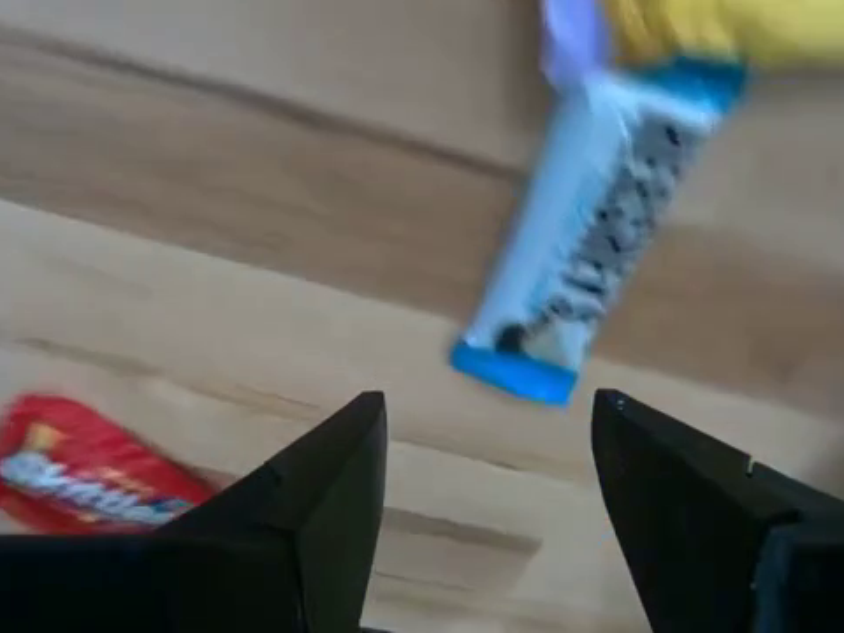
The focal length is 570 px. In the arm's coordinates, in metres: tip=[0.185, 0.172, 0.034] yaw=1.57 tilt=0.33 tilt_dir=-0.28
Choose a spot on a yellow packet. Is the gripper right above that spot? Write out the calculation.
Yellow packet: at (767, 27)
Going straight down, the gripper lands at: (502, 299)
Offset right in the picture ≈ 0.042 m
Offset up in the picture ≈ 0.061 m
Picture right, in the arm's axes = (cos(yaw), sin(yaw)) = (cos(1.57), sin(1.57)) = (0.001, 1.000)
Picture up, in the arm's axes = (-sin(yaw), cos(yaw)) = (-1.000, 0.001)
Move = offset right × picture right + offset up × picture up = 0.042 × (0.001, 1.000) + 0.061 × (-1.000, 0.001) = (-0.061, 0.042) m
Goal = tip + move = (0.185, 0.172) + (-0.061, 0.042) = (0.124, 0.214) m
Length of the move = √((-0.061)² + 0.042²) = 0.074 m
Lined up (within 0.02 m)? 0.074 ≥ 0.02, so no
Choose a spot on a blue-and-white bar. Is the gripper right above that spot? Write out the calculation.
Blue-and-white bar: at (600, 247)
Going straight down, the gripper lands at: (502, 299)
Offset right in the picture ≈ 0.021 m
Offset up in the picture ≈ 0.015 m
Picture right, in the arm's axes = (cos(yaw), sin(yaw)) = (cos(1.57), sin(1.57)) = (0.001, 1.000)
Picture up, in the arm's axes = (-sin(yaw), cos(yaw)) = (-1.000, 0.001)
Move = offset right × picture right + offset up × picture up = 0.021 × (0.001, 1.000) + 0.015 × (-1.000, 0.001) = (-0.015, 0.021) m
Goal = tip + move = (0.185, 0.172) + (-0.015, 0.021) = (0.170, 0.193) m
Length of the move = √((-0.015)² + 0.021²) = 0.026 m
Lined up (within 0.02 m)? 0.026 ≥ 0.02, so no
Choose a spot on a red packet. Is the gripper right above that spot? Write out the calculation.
Red packet: at (64, 475)
Going straight down, the gripper lands at: (502, 299)
Offset right in the picture ≈ -0.133 m
Offset up in the picture ≈ -0.068 m
Picture right, in the arm's axes = (cos(yaw), sin(yaw)) = (cos(1.57), sin(1.57)) = (0.001, 1.000)
Picture up, in the arm's axes = (-sin(yaw), cos(yaw)) = (-1.000, 0.001)
Move = offset right × picture right + offset up × picture up = -0.133 × (0.001, 1.000) + (-0.068) × (-1.000, 0.001) = (0.068, -0.133) m
Goal = tip + move = (0.185, 0.172) + (0.068, -0.133) = (0.253, 0.039) m
Length of the move = √(0.068² + (-0.133)²) = 0.149 m
Lined up (within 0.02 m)? 0.149 ≥ 0.02, so no
